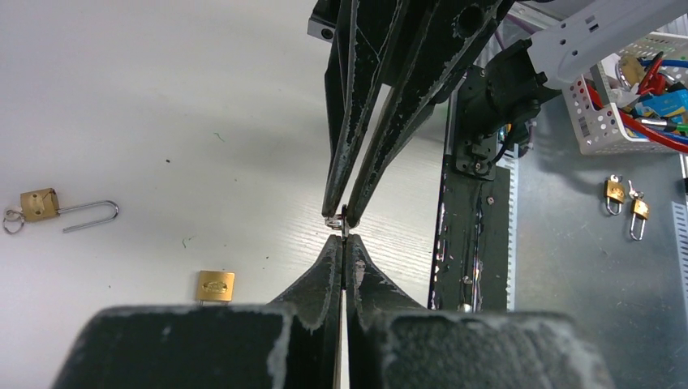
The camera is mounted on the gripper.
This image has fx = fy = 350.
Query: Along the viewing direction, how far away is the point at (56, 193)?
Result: 14.6 inches.
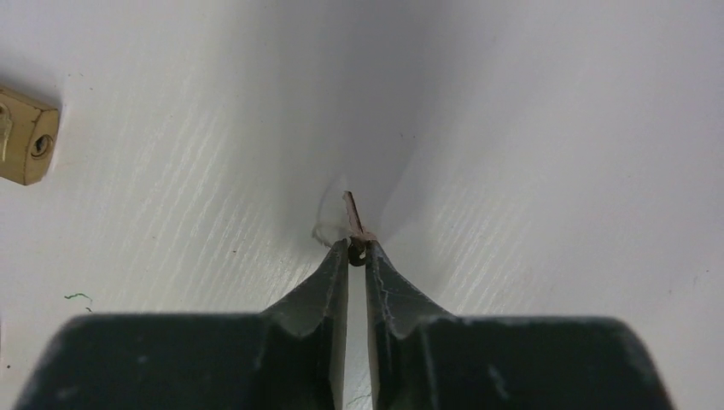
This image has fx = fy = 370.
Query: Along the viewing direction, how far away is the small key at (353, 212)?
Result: 5.8 inches.
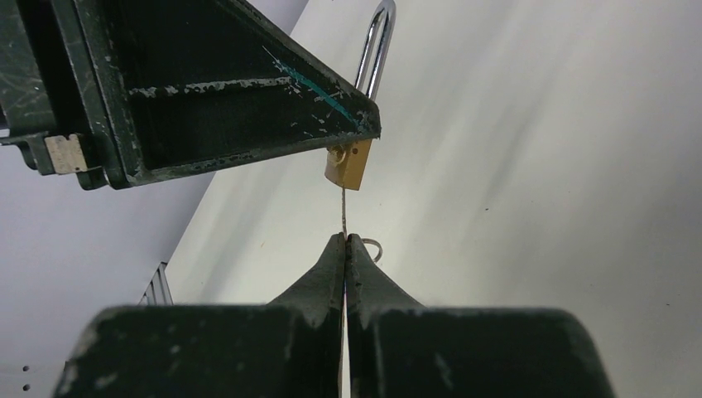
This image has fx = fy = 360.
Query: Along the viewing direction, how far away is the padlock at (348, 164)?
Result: 5.4 inches.
